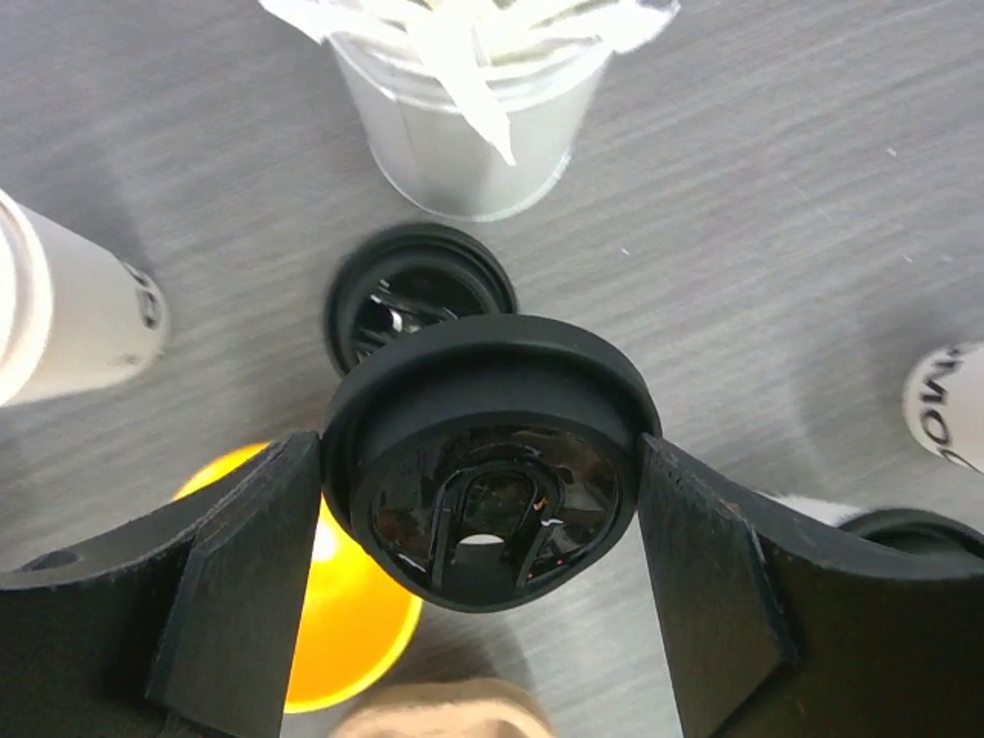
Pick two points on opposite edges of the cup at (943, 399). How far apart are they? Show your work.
Physical size ≈ 5.6 cm
Endpoints: (943, 348), (943, 457)
Apparent size = 457 − 348 = 109 px
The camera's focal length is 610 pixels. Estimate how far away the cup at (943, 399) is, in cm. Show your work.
Depth = focal length × physical size ÷ apparent size = 610 × 5.6 ÷ 109 = 31.3 cm
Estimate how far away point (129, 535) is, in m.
0.086
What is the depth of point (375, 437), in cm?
12.9
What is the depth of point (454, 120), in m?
0.184
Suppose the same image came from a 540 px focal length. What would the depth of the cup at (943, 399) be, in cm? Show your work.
Depth = focal length × physical size ÷ apparent size = 540 × 5.6 ÷ 109 = 27.7 cm
